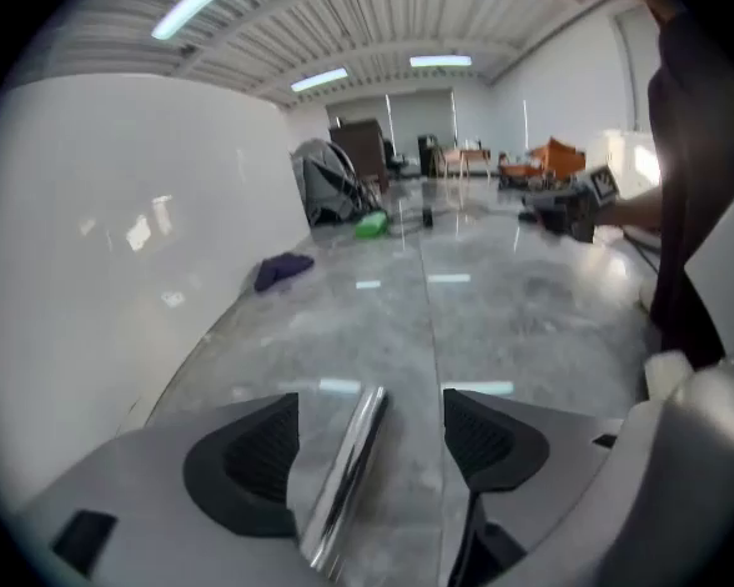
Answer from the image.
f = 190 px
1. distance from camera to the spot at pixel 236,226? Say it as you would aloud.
forty-two centimetres
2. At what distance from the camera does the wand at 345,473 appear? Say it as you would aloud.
twelve centimetres
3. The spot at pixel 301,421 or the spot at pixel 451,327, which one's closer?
the spot at pixel 301,421
